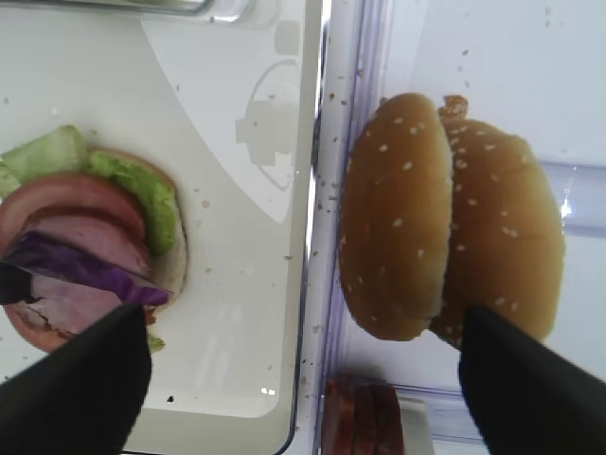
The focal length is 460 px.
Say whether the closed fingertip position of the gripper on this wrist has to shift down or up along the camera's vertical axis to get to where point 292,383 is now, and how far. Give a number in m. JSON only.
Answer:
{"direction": "down", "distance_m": 0.065}

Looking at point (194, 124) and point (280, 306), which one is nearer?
point (194, 124)

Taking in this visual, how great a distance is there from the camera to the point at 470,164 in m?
0.143

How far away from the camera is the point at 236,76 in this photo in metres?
0.210

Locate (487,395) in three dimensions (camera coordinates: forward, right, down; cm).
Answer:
(10.4, 4.1, 4.1)

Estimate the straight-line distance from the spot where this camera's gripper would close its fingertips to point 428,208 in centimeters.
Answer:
5.1

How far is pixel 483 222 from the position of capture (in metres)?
0.136

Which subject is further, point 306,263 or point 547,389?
point 306,263

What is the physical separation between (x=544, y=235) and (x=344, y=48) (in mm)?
118

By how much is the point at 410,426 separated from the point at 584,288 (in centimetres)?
11.3

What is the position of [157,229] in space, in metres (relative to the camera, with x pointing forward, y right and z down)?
(0.217, -0.069, 0.008)

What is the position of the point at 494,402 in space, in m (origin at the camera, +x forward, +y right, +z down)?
(0.101, 0.041, 0.041)

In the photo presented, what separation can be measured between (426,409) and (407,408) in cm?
1.9

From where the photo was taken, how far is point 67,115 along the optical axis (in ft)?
0.724

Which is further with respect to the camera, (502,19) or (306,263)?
(306,263)

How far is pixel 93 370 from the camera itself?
9.2cm

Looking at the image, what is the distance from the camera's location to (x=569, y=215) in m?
0.223

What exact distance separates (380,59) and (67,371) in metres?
0.173

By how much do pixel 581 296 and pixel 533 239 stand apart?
13.4 cm

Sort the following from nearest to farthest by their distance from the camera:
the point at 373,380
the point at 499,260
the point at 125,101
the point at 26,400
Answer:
the point at 26,400 → the point at 499,260 → the point at 125,101 → the point at 373,380

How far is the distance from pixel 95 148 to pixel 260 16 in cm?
10.1

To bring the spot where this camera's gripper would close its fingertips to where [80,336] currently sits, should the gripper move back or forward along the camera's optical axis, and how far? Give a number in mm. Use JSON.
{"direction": "back", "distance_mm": 21}

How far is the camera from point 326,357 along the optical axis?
0.261 metres

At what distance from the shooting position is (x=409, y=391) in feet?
0.863

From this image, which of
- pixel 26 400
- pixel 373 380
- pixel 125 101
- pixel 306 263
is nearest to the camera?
pixel 26 400

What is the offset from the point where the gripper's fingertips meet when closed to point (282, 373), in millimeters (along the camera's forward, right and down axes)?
(146, -13, 59)

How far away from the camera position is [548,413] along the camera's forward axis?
0.080 metres
